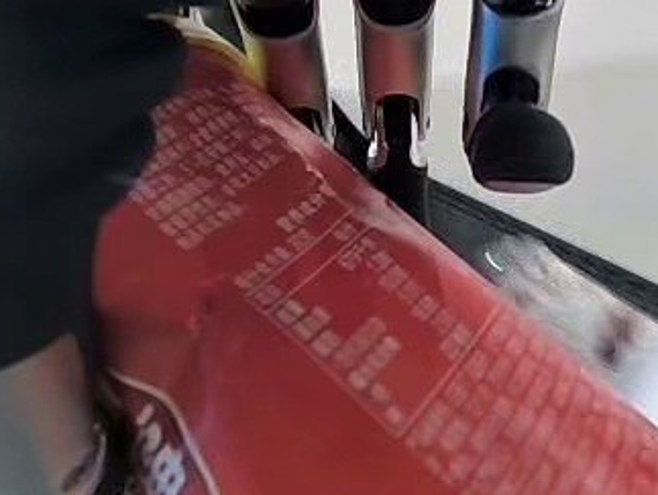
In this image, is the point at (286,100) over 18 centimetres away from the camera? no
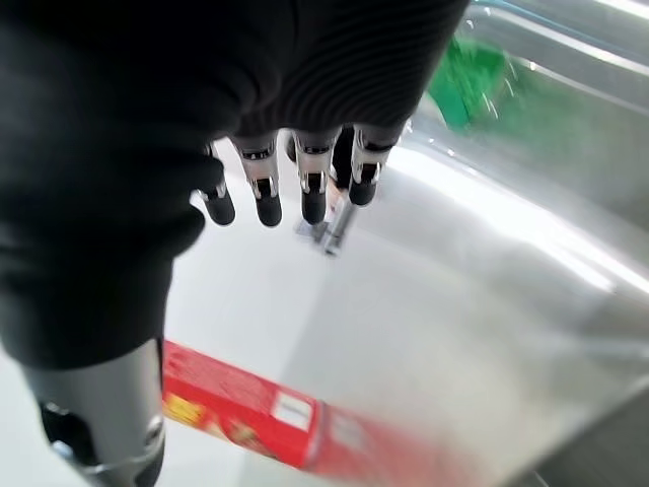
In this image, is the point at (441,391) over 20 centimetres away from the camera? yes
